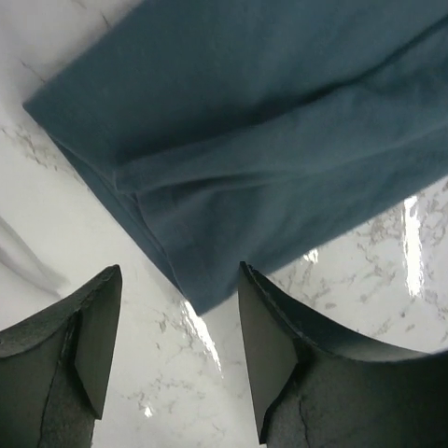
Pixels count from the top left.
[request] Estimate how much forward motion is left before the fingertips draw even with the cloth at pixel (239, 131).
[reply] 9.9cm.
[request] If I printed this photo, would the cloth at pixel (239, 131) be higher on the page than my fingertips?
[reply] Yes.
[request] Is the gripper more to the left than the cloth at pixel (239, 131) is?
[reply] Yes.
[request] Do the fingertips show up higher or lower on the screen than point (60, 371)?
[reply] Higher.
